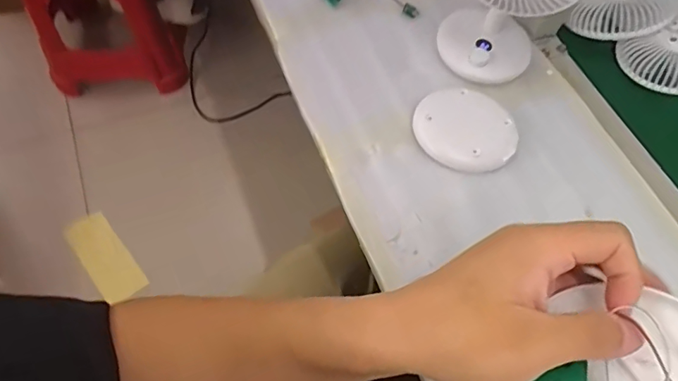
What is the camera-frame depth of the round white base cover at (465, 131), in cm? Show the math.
Edges: (412, 130), (517, 131)
Physical span across the line of sight ≈ 10.9 cm
Span in the image = √((517 − 412)² + (131 − 130)²) = 105 px
Focal length ≈ 480 px
Depth = focal length × physical span ÷ span in the image = 480 × 10.9 ÷ 105 = 49.8 cm
